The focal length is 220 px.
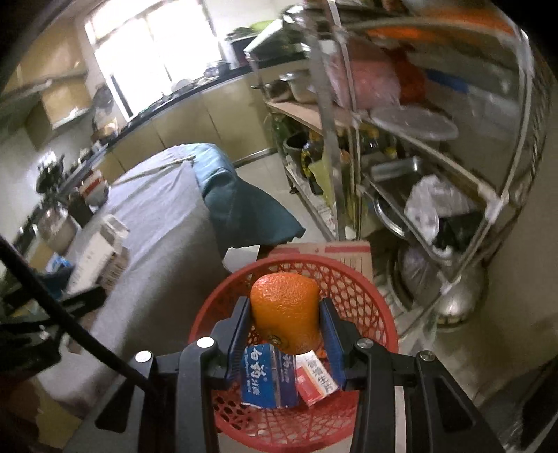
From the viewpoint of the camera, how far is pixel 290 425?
0.615ft

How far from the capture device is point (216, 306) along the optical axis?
0.877 ft

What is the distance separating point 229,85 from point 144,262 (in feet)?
4.901

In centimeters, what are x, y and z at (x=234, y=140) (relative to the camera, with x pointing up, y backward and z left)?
(81.5, -149.9, 37.1)

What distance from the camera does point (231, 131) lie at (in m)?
1.435

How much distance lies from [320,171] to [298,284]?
0.594 m

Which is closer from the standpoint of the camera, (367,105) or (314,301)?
(314,301)

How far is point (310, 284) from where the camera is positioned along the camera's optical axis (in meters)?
0.120

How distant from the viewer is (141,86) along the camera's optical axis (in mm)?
1317

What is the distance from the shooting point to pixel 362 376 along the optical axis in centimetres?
6.3

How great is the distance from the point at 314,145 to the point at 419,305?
63.1cm

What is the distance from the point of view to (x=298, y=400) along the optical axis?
0.225m

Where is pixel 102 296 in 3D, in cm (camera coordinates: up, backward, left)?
(-3.8, -11.6, 13.6)

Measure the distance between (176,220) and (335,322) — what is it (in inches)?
11.41

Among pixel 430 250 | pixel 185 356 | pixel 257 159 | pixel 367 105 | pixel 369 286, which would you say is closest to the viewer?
pixel 185 356

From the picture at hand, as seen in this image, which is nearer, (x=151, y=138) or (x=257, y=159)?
(x=151, y=138)

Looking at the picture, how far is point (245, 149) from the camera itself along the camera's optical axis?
1.578 m
